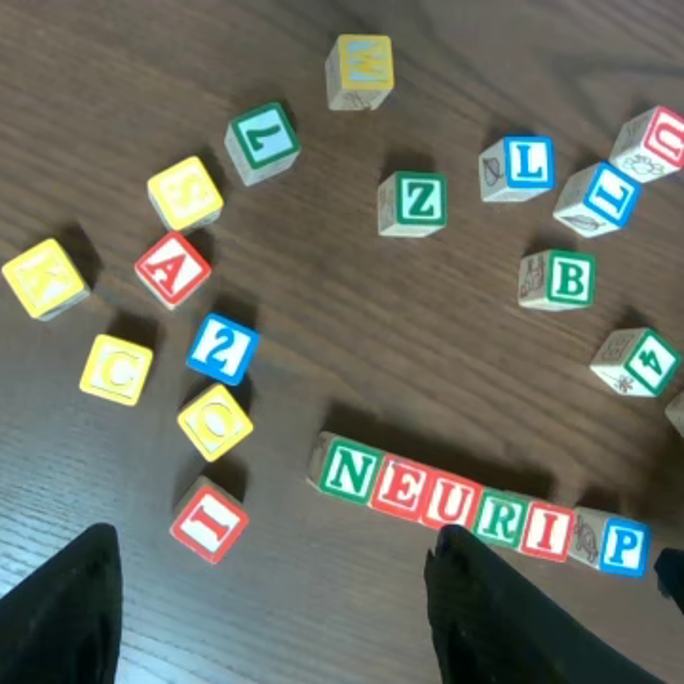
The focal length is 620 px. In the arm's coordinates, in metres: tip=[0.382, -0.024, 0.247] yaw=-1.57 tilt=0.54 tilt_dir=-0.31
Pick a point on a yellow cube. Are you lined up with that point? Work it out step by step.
Yellow cube: at (213, 420)
Spot straight below the gripper: (186, 433)
Error right in the picture ≈ 0.014 m
Error up in the picture ≈ 0.007 m
Picture right, in the arm's axes = (cos(yaw), sin(yaw)) = (cos(-1.57), sin(-1.57)) = (0.001, -1.000)
Picture up, in the arm's axes = (-sin(yaw), cos(yaw)) = (1.000, 0.001)
Move = error right · picture right + error up · picture up = 0.014 · (0.001, -1.000) + 0.007 · (1.000, 0.001) = (0.007, -0.014) m
Target = tip + move = (0.382, -0.024) + (0.007, -0.014) = (0.389, -0.038) m
Length of the move = √(0.007² + (-0.014)²) = 0.016 m
Lined up (within 0.02 m)? 0.016 < 0.02, so yes
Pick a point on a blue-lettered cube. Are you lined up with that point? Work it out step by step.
Blue-lettered cube: at (597, 202)
Spot straight below the gripper: (186, 433)
Error right in the picture ≈ 0.234 m
Error up in the picture ≈ 0.134 m
Picture right, in the arm's axes = (cos(yaw), sin(yaw)) = (cos(-1.57), sin(-1.57)) = (0.001, -1.000)
Picture up, in the arm's axes = (-sin(yaw), cos(yaw)) = (1.000, 0.001)
Move = error right · picture right + error up · picture up = 0.234 · (0.001, -1.000) + 0.134 · (1.000, 0.001) = (0.134, -0.234) m
Target = tip + move = (0.382, -0.024) + (0.134, -0.234) = (0.516, -0.258) m
Length of the move = √(0.134² + (-0.234)²) = 0.270 m
Lined up (within 0.02 m)? 0.270 ≥ 0.02, so no
